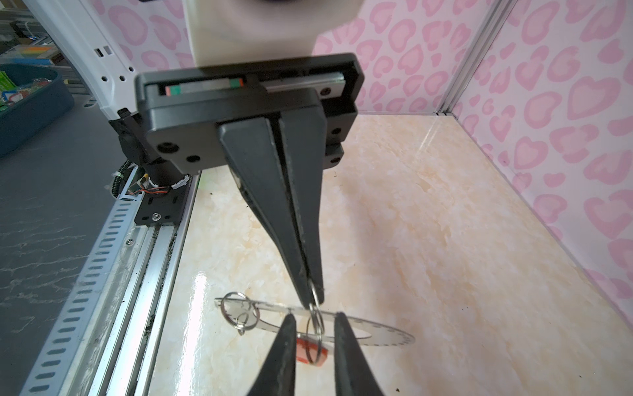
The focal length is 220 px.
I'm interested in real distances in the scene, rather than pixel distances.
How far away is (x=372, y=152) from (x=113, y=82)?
0.485 m

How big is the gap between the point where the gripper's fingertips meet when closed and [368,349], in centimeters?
26.3

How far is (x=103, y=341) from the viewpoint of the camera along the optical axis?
0.278 m

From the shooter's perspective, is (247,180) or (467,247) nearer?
(247,180)

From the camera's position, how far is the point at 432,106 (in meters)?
0.757

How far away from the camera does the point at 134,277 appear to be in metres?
0.328

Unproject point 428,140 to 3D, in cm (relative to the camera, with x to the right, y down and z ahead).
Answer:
(31.1, -14.9, 60.6)

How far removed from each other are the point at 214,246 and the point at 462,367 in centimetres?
40.0

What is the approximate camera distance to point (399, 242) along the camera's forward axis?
40.7cm

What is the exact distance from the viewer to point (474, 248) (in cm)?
41.4

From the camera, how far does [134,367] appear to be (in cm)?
26.9

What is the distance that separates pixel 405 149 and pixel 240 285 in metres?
0.484

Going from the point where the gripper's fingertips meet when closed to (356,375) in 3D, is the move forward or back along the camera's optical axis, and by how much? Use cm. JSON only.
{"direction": "back", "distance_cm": 3.1}

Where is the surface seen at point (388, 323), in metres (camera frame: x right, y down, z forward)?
(0.107, 0.171, 0.324)

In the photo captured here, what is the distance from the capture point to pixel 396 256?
389mm

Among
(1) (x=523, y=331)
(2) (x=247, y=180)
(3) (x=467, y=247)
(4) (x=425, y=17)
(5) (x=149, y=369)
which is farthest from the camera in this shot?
(4) (x=425, y=17)

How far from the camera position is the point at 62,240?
0.347 m

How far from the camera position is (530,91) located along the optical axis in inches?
20.17

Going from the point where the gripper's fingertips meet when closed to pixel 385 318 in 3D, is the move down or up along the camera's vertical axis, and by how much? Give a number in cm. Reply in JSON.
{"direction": "down", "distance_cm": 11.6}

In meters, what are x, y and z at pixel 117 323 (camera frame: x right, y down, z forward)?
(-0.260, 0.155, 0.292)

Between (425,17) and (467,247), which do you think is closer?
(467,247)

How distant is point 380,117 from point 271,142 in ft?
2.073

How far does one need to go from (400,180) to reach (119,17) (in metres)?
0.723

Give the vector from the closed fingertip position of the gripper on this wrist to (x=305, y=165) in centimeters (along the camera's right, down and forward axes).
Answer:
(-0.3, -6.4, 0.1)

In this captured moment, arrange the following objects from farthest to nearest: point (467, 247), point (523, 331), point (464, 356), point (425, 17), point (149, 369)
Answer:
point (425, 17), point (467, 247), point (523, 331), point (464, 356), point (149, 369)

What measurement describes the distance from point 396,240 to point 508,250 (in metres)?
0.217

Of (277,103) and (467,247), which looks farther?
(467,247)
